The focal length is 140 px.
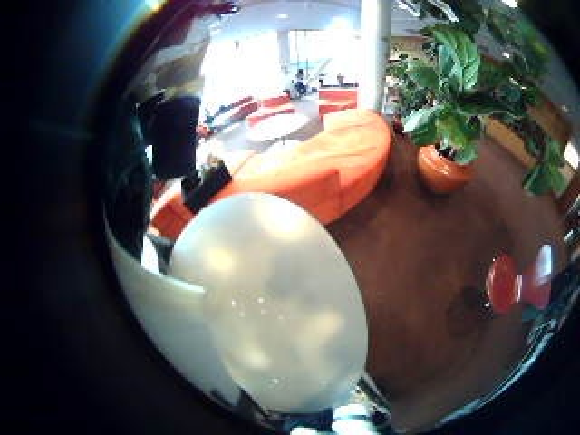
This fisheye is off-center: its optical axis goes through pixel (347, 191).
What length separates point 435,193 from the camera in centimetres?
140.5

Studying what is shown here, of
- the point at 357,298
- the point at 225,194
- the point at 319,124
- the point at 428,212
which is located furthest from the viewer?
the point at 319,124

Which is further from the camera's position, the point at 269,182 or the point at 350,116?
the point at 350,116

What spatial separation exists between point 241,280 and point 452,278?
1.497m

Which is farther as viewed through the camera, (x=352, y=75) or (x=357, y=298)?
(x=352, y=75)

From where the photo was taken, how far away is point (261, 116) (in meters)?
2.559

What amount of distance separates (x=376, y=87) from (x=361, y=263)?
9.325ft

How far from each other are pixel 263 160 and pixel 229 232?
3.446ft

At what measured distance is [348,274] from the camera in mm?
336

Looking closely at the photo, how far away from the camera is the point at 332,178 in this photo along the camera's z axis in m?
0.860

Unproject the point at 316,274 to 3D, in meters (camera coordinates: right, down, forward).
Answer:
(-0.089, 0.229, 0.333)

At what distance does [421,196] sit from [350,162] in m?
0.961

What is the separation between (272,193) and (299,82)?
6106mm

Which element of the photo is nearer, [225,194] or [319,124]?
[225,194]

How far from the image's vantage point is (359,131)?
1.639 m

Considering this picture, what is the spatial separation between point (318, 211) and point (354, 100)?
291.4 centimetres

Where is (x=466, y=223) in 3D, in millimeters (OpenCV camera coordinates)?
(1391, 380, 1251)

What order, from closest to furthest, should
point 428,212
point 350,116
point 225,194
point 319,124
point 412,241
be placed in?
1. point 225,194
2. point 412,241
3. point 428,212
4. point 350,116
5. point 319,124

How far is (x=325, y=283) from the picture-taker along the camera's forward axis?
1.044 feet

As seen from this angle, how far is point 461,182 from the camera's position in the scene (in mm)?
1137

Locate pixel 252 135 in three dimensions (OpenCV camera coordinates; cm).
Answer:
(-130.4, -77.1, 152.6)

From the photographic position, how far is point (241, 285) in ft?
0.933

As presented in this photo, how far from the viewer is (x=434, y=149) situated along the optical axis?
1.255 metres
